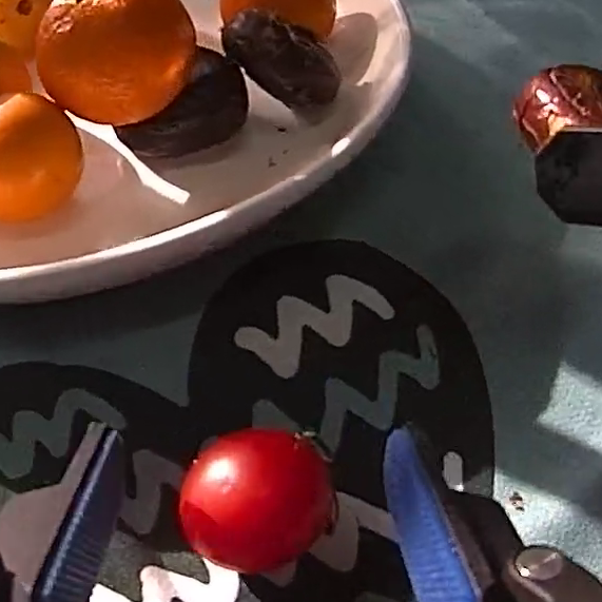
Find the true width of the red tomato. Answer in a sentence.

The estimated width of the red tomato is 30 mm.

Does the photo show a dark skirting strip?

no

